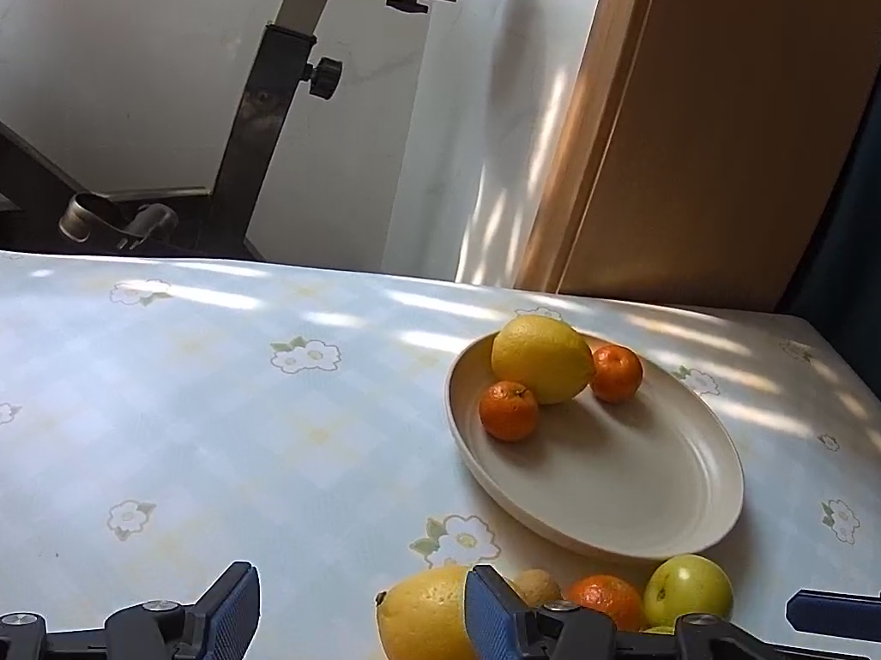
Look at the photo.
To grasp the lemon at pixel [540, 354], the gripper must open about 6.4 centimeters.
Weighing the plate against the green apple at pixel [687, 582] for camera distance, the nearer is the green apple.
